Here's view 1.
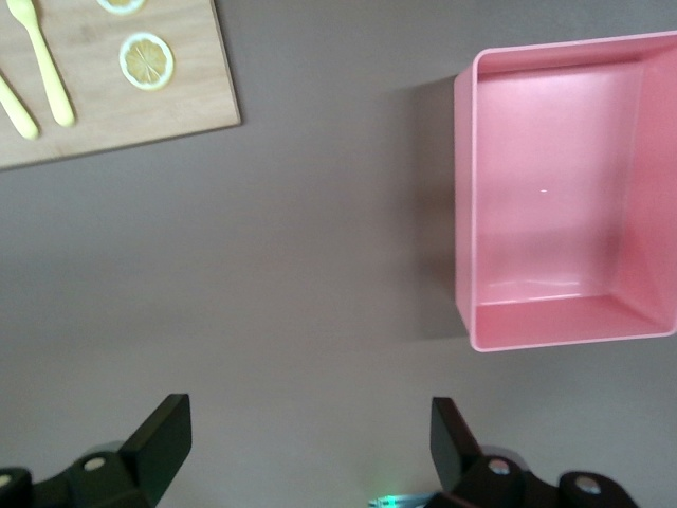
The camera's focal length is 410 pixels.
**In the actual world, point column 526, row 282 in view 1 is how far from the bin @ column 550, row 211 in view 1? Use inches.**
roughly 3.9 inches

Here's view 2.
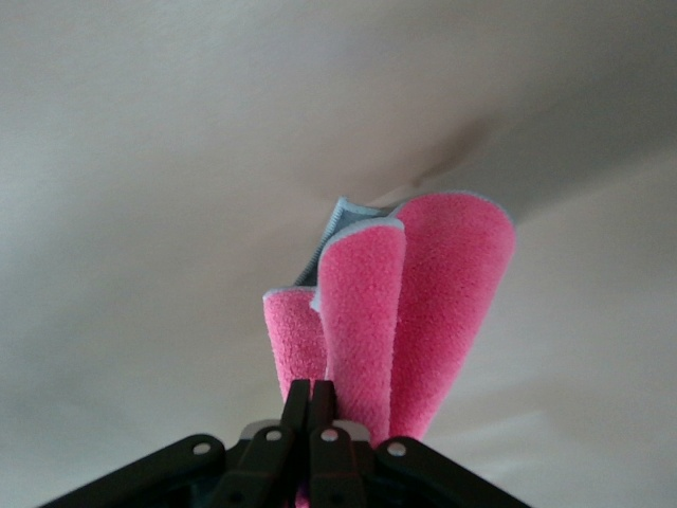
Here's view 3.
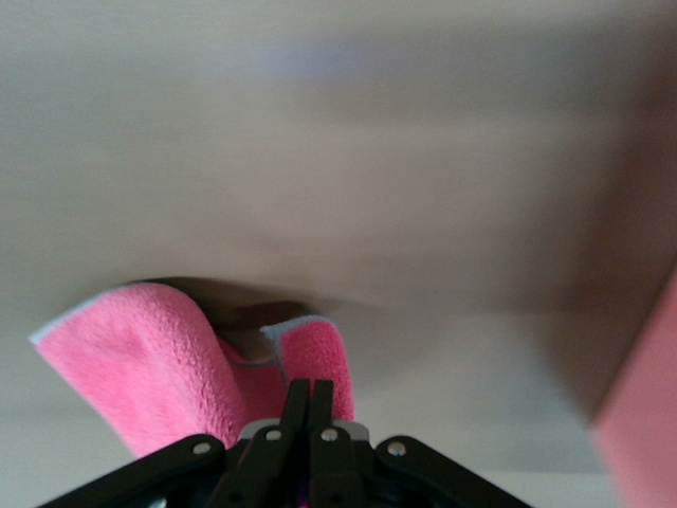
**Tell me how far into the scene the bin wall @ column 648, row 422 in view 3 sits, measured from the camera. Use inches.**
roughly 8.6 inches

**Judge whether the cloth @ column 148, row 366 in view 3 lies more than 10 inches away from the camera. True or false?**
false

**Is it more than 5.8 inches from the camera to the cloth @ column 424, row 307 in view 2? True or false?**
true

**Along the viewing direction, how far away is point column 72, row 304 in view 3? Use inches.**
roughly 8.9 inches

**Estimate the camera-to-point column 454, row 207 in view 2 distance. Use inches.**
roughly 10.1 inches

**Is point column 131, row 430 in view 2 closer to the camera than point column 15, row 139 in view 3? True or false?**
false

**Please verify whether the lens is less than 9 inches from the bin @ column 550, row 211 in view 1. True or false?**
false

